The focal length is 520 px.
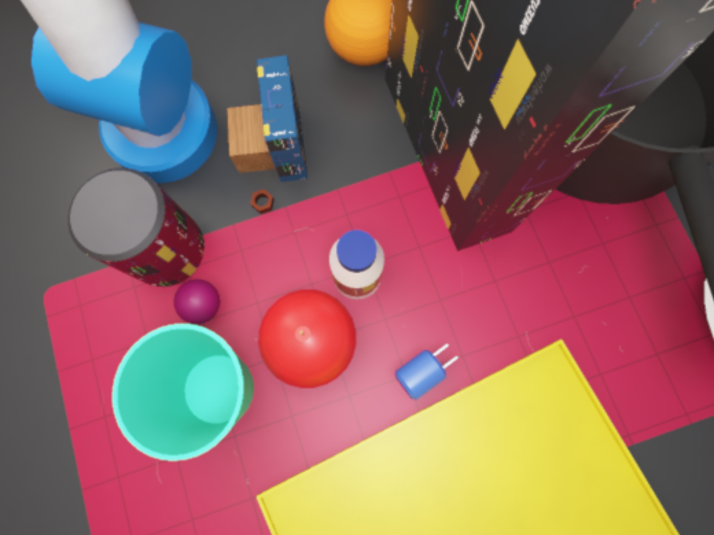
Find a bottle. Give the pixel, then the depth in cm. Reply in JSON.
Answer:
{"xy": [357, 264], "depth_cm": 37.8}

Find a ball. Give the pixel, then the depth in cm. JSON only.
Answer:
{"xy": [197, 301], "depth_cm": 43.1}

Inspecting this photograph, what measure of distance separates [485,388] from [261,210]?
25.7cm

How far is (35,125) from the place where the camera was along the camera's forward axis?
51.1 centimetres

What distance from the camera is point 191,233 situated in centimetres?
43.9

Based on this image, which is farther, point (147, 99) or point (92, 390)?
point (92, 390)

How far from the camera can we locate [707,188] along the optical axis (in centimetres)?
36.5

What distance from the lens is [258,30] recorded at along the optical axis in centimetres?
53.4

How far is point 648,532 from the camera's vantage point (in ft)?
1.393

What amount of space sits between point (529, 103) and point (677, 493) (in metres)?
0.363

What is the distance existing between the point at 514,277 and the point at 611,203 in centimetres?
11.6

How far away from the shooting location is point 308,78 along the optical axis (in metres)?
0.521

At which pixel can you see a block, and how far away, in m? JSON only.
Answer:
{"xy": [247, 139], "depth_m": 0.464}

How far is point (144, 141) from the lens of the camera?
0.456 m

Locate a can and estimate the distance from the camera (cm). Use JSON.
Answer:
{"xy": [135, 228], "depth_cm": 37.1}

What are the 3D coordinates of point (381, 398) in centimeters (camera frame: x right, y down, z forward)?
(2.0, 11.4, 45.1)

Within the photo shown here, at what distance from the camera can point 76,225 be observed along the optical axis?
0.372 m

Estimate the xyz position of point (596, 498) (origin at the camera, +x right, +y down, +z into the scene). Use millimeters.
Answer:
(194, 187, 430)

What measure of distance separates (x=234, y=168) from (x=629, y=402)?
16.29 inches
